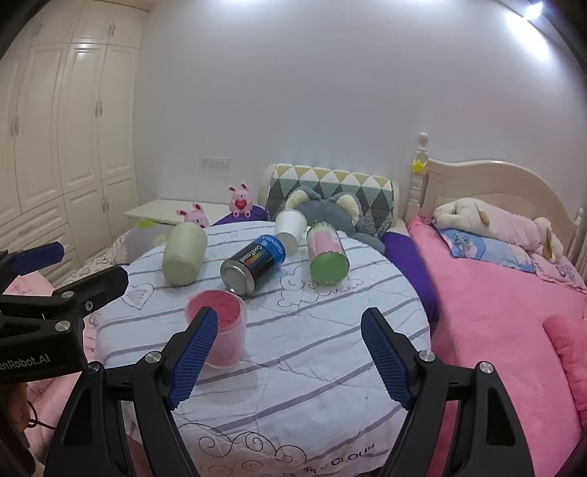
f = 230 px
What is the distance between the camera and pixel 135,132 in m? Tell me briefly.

Pixel 135,132 lies at roughly 1.534 m from the camera.

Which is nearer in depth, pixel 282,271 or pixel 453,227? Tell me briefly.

In the depth comparison of pixel 282,271 and pixel 453,227, the closer one is pixel 282,271.

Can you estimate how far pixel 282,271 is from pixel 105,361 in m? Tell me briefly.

The real-world distance between pixel 105,361 and pixel 282,271 is approximately 0.329 m.

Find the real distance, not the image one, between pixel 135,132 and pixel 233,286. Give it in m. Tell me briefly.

A straight line from pixel 135,132 to pixel 233,286 would be 2.041 m long.

